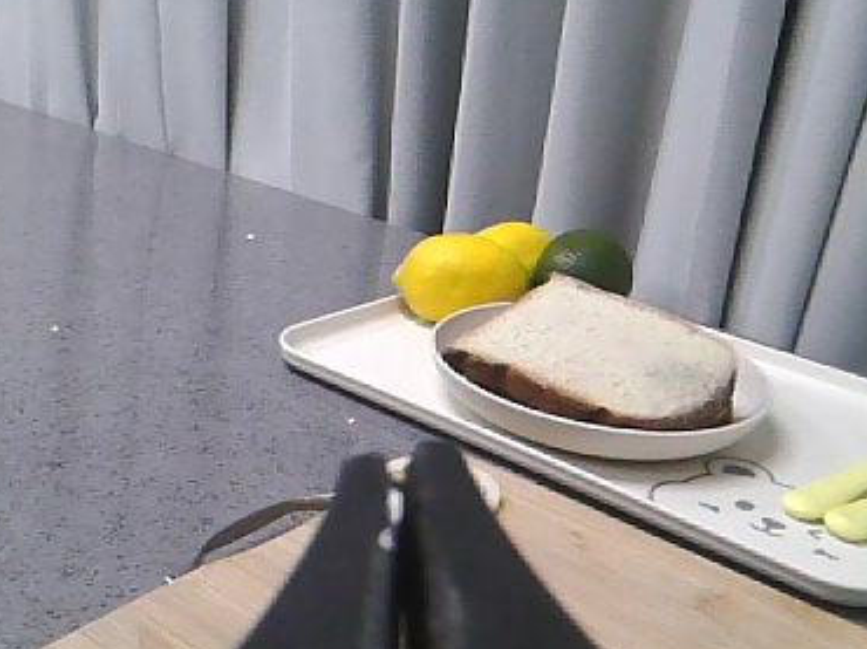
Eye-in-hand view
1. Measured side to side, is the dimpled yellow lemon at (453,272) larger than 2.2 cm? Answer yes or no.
Yes
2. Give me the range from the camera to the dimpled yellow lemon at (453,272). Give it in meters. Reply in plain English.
The distance from the camera to the dimpled yellow lemon at (453,272) is 0.756 m.
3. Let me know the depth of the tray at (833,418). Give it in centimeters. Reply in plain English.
The estimated depth of the tray at (833,418) from the camera is 69.0 cm.
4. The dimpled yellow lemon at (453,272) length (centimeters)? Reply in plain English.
At full length, the dimpled yellow lemon at (453,272) measures close to 8.0 cm.
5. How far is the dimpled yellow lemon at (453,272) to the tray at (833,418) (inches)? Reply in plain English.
The dimpled yellow lemon at (453,272) and the tray at (833,418) sit about 9.7 in from each other.
